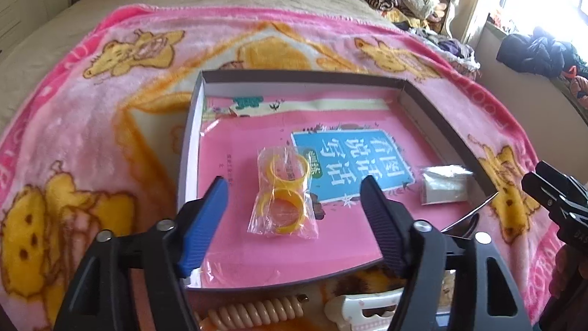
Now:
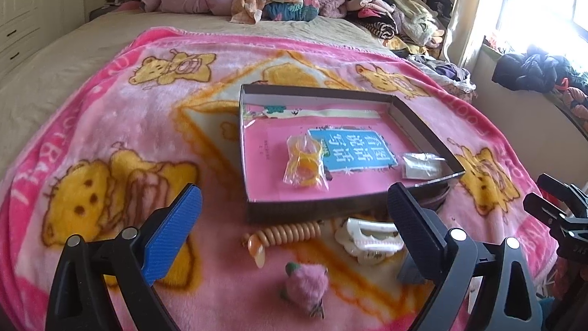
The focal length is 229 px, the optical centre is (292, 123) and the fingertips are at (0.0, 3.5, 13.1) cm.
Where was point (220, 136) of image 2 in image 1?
[169, 149]
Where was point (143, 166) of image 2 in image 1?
[74, 200]
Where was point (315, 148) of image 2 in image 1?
[300, 166]
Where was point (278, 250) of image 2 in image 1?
out of view
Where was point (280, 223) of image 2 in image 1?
[242, 301]
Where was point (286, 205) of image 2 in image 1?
[244, 290]
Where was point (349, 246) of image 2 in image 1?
[344, 327]
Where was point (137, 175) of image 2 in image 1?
[66, 215]
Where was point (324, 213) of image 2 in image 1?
[309, 284]
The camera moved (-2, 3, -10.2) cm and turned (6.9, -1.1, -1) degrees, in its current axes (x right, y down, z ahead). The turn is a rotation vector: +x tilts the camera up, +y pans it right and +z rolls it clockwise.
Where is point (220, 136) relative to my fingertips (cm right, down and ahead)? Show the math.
Match in image 1: (169, 149)
Lens distortion: too large to triangulate
Depth: about 30.0 cm
Right of the camera: about -9.7 cm
Down from the camera: about 1.8 cm
From the fingertips = (right, down, depth) - fingertips = (-9.7, 1.8, 30.0) - (0.0, 3.5, 13.1) = (-9.7, -1.7, 16.9) cm
Is that point where the fingertips would close? no
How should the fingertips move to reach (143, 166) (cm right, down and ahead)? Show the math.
Match in image 1: (74, 200)
Lens distortion: too large to triangulate
Depth: about 22.1 cm
Right of the camera: about -17.2 cm
Down from the camera: about 4.9 cm
From the fingertips = (right, down, depth) - fingertips = (-17.2, 4.9, 22.1) - (0.0, 3.5, 13.1) = (-17.2, 1.4, 9.0) cm
Is that point where the fingertips would close? no
